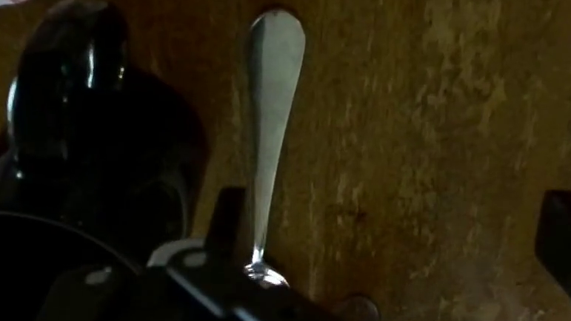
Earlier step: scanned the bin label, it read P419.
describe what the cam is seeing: A metal spoon lies on a worn brown wooden surface next to a shiny black mug, with dark gripper parts at the edges of the view.
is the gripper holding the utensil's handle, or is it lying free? The handle is lying free on the surface.
What's nearer the camera in this picture, the spoon seen at (x=277, y=78) or the cup seen at (x=54, y=185)? Answer in a sentence. Depth-wise, of the spoon seen at (x=277, y=78) and the cup seen at (x=54, y=185), the nearer is the cup.
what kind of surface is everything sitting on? A brown wooden surface with a worn, scuffed finish.
Distance of the tabletop seen at (x=416, y=126) from the lens? Round it. Answer in a sentence. The camera depth at the tabletop seen at (x=416, y=126) is 24 centimeters.
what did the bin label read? P419
is the camera less than 60 centimeters away from pixel (x=439, y=283)
Reply YES or NO. YES.
Pixel (x=152, y=14) is how far from the camera? Round it. Answer in a sentence. Relative to the camera, pixel (x=152, y=14) sits at a depth of 21 centimeters.
